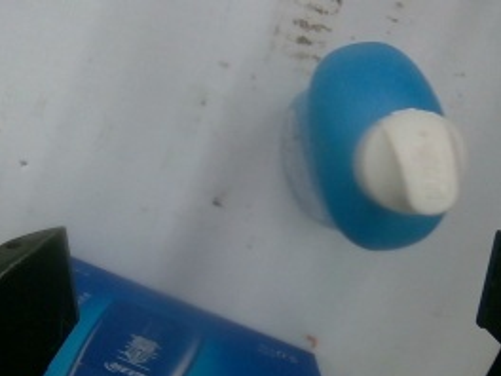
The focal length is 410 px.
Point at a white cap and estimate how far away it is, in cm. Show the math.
Location: (410, 154)
Edges: (357, 150), (461, 171)
Span in pixels = sqrt((461 - 357)^2 + (171 - 150)^2) = 106 px
True span: about 3.2 cm
Distance = focal length * true span / span in pixels = 410 * 3.2 / 106 = 12.4 cm
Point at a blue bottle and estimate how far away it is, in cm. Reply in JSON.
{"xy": [372, 149], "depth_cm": 13.0}
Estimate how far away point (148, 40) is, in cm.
30.6
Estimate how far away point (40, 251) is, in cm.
8.2
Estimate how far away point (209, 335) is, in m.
0.29
